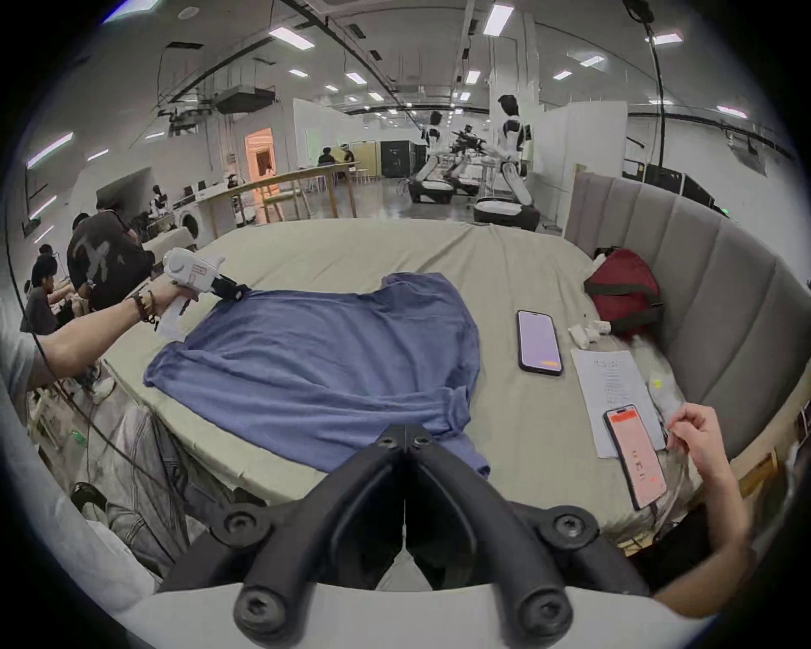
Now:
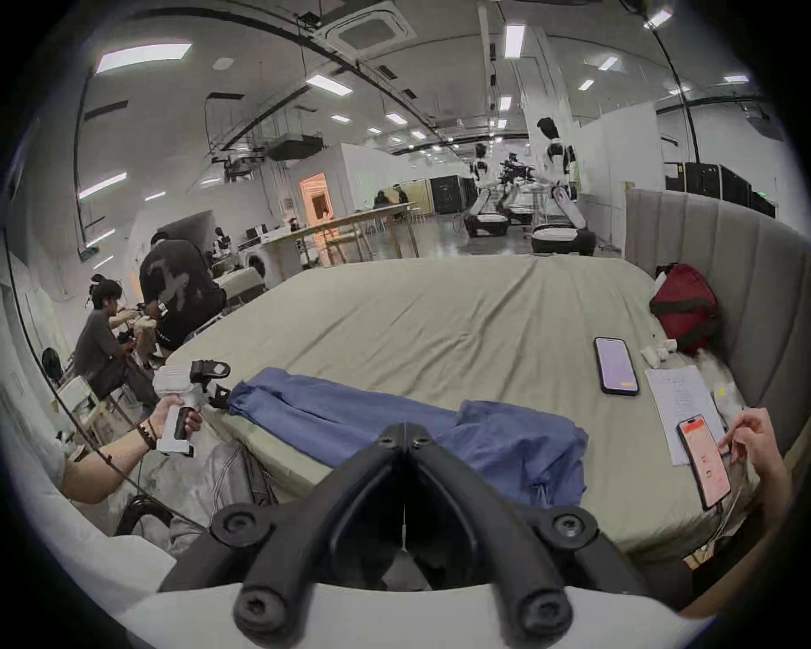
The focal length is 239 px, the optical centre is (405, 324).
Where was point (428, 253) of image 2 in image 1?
[368, 215]
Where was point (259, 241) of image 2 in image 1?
[194, 199]
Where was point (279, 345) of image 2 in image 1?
[196, 309]
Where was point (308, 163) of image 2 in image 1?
[257, 117]
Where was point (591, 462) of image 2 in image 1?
[501, 444]
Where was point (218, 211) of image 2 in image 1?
[157, 168]
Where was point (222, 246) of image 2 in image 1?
[159, 205]
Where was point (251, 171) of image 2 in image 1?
[196, 124]
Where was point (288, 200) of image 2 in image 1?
[231, 155]
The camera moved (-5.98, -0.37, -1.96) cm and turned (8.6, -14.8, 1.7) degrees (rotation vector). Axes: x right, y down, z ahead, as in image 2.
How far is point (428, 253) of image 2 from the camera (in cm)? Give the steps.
In image 1: (368, 215)
Lens distortion: too large to triangulate
Depth by eye ≈ 336.3 cm
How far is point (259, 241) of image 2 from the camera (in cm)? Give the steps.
In image 1: (194, 199)
Lens distortion: too large to triangulate
Depth by eye ≈ 254.3 cm
